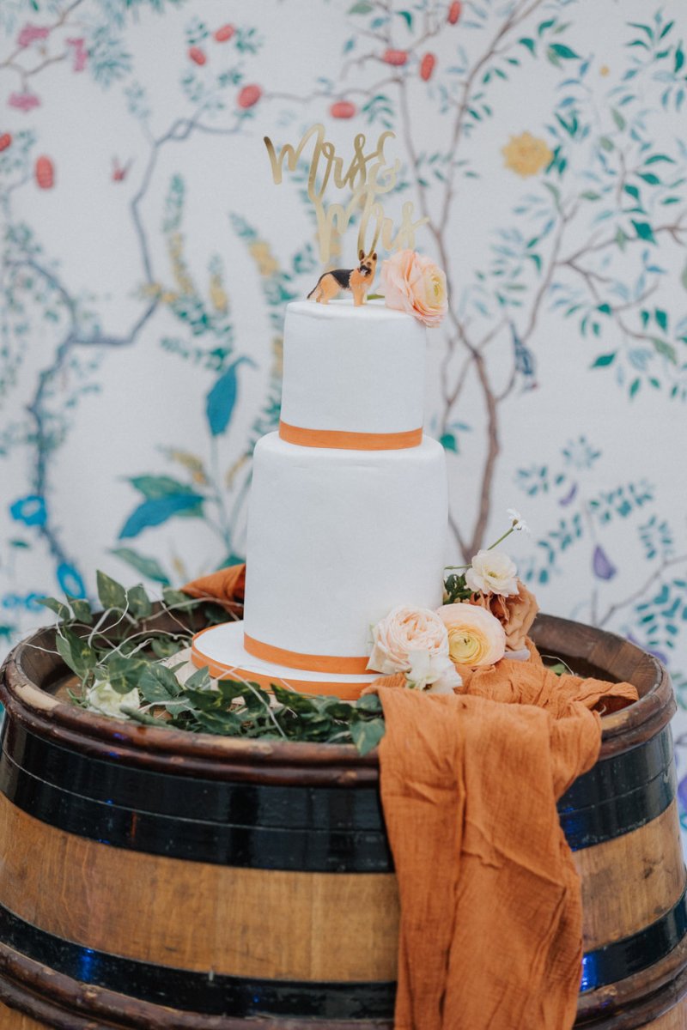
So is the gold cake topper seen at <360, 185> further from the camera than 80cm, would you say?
yes
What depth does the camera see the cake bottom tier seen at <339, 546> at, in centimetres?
The cake bottom tier seen at <339, 546> sits about 154.7cm away.
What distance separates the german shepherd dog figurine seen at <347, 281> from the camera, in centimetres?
It's about 160.2cm away.
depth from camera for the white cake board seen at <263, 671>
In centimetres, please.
It's about 156.3cm away.
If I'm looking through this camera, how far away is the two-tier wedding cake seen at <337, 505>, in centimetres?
About 154.1cm.
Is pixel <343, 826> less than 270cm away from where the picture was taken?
yes
